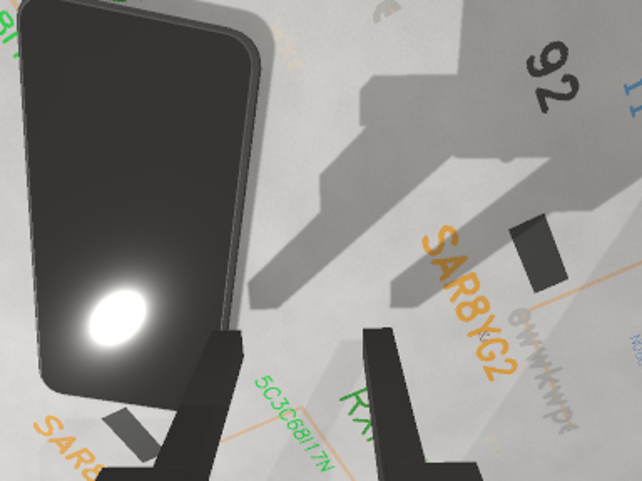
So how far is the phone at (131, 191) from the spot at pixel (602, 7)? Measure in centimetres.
15.2
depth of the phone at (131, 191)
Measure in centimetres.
14.0
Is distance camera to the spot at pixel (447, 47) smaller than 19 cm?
Yes
